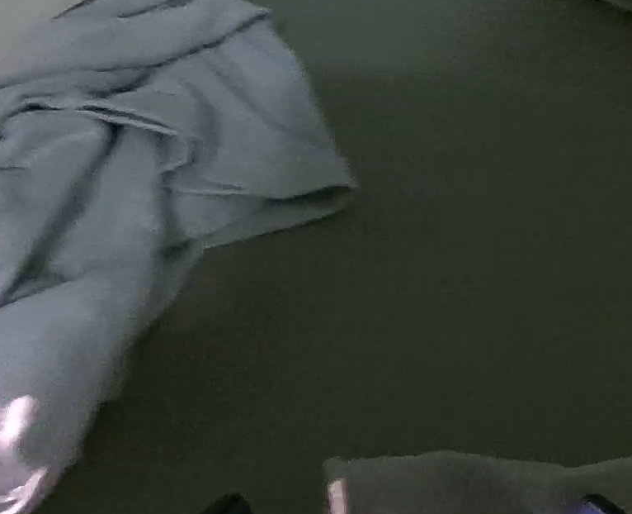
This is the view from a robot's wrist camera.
Operator: depth check: the point at 583,373 vs the point at 558,511, which is farther
Robot: the point at 583,373
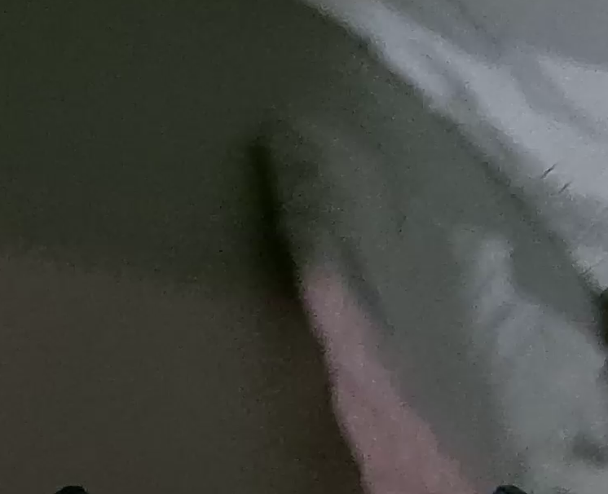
Operator: depth check: the point at 72,408 vs the point at 579,421, which is farther
Robot: the point at 579,421
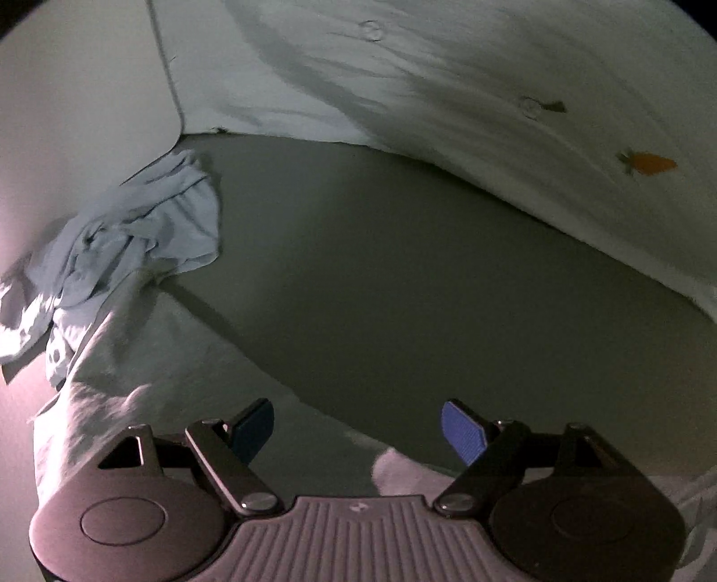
Operator: depth check: the point at 564,211 vs the point at 470,389, which is farther
Robot: the point at 564,211
